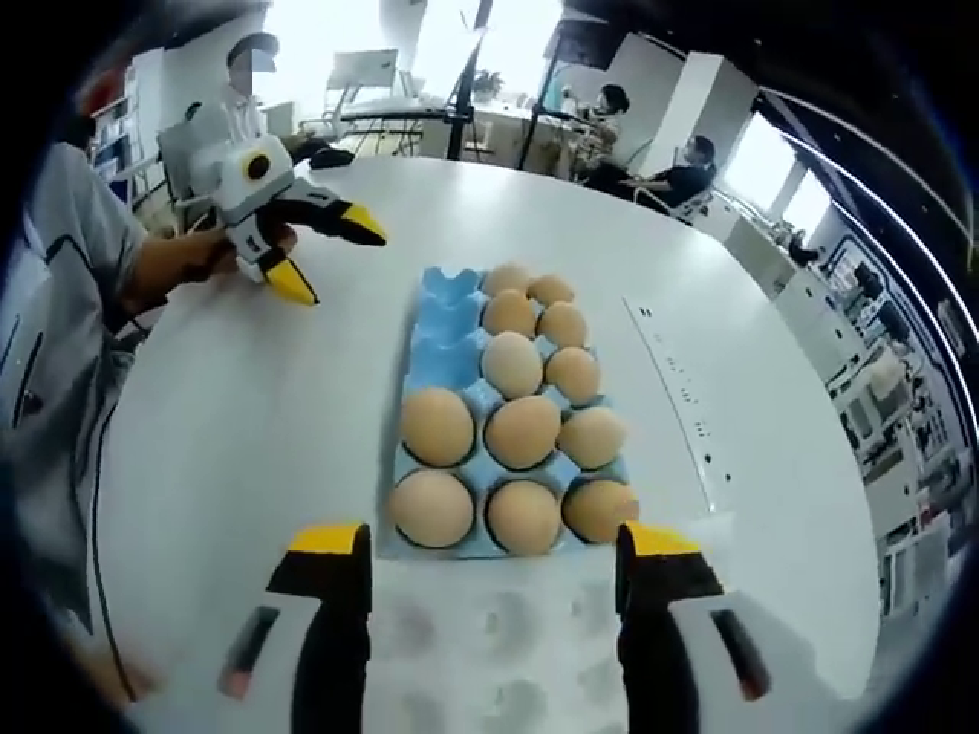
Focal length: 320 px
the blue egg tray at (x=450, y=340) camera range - 241mm.
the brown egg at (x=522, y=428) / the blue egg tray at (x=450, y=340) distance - 95mm.
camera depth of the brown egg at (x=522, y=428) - 185mm.
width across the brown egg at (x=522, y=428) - 47mm.
